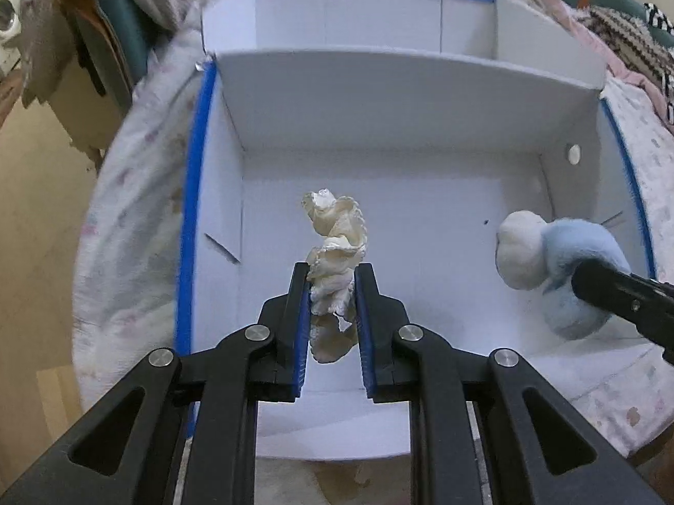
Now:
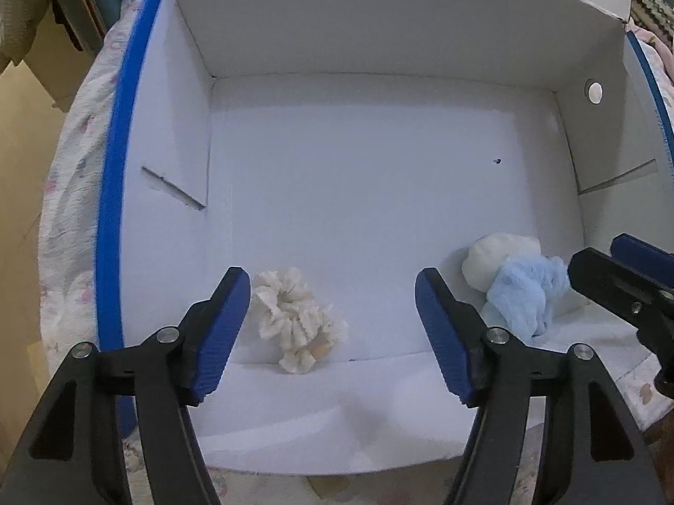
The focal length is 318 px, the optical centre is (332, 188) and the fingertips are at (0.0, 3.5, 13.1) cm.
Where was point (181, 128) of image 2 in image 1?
[225, 198]
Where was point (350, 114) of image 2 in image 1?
[361, 186]
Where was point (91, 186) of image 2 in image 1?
[132, 235]
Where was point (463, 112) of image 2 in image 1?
[457, 180]
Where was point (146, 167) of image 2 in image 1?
[206, 233]
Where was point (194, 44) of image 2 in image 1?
[232, 125]
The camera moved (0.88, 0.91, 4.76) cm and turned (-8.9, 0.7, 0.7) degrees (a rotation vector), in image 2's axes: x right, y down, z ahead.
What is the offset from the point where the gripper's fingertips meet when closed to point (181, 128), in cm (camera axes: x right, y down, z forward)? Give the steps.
In image 1: (225, 198)
Lens distortion: too large to triangulate
Estimated depth ≈ 16.6 cm
Right of the camera ≈ -8.7 cm
Down from the camera ≈ -3.5 cm
From the fingertips = (right, down, depth) − fingertips = (-8.7, -3.5, 16.6) − (0.0, 3.5, 13.1) = (-8.7, -7.0, 3.5) cm
Is that point where the fingertips would close? no
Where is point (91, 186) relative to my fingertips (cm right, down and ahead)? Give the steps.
In image 1: (132, 235)
Lens distortion: too large to triangulate
Estimated depth ≈ 21.4 cm
Right of the camera ≈ -20.6 cm
Down from the camera ≈ -0.2 cm
From the fingertips = (right, down, depth) − fingertips = (-20.6, -0.2, 21.4) − (0.0, 3.5, 13.1) = (-20.6, -3.7, 8.3) cm
Is that point where the fingertips would close? no
